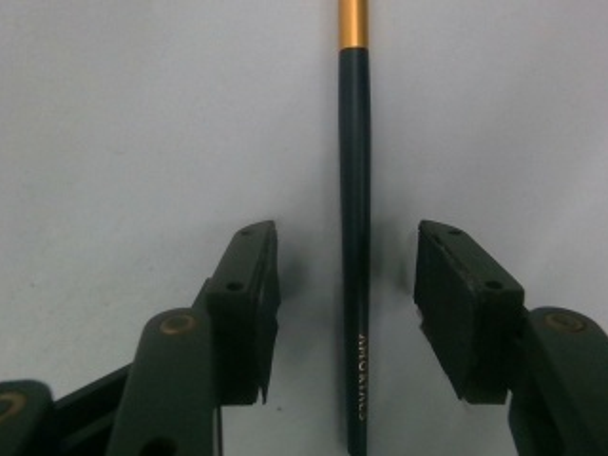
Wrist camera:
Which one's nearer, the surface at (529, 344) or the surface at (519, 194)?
surface at (529, 344)
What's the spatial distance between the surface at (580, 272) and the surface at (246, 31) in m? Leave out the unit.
0.116
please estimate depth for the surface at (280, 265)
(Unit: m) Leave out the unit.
0.112
